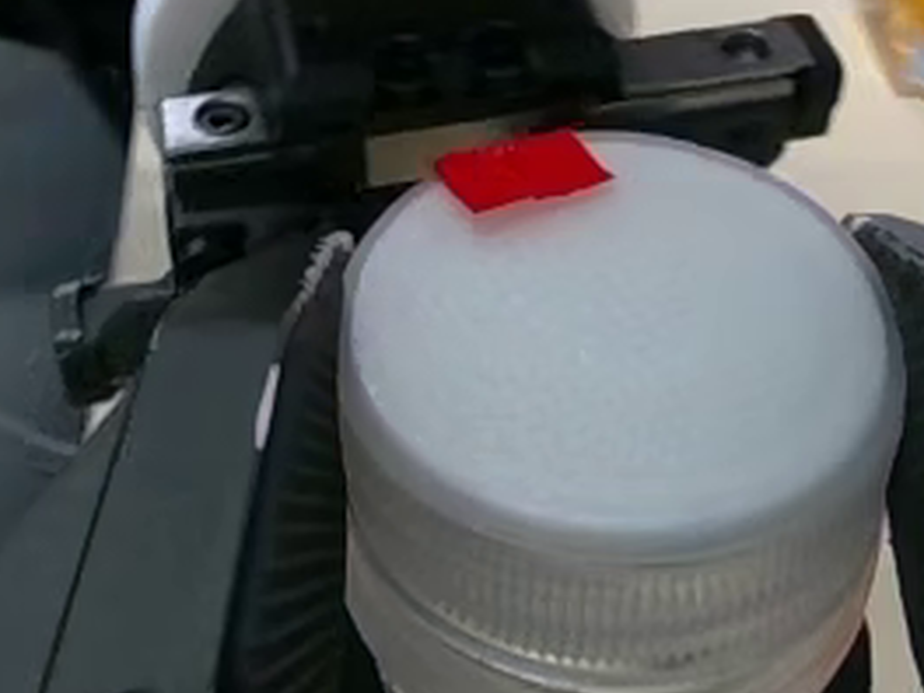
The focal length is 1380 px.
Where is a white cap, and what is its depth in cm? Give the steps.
Location: (624, 390)
Opposite edges: (348, 455), (890, 455)
Size in the image = 890 − 348 = 542 px
Actual size ≈ 3.3 cm
Depth = focal length × actual size ÷ size in the image = 1380 × 3.3 ÷ 542 = 8.4 cm
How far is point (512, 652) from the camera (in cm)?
8.5
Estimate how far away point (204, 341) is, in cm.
8.0
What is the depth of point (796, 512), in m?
0.079
